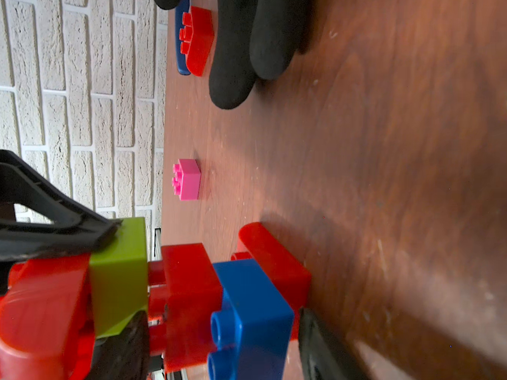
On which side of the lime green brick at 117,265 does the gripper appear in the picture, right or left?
right
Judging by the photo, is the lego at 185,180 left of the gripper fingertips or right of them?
left
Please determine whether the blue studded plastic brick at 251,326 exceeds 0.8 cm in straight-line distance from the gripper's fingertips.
yep
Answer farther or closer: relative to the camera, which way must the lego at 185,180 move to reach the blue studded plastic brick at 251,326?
closer
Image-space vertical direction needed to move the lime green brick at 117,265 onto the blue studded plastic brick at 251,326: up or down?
down
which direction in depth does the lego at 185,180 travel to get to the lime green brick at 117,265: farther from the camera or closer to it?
closer
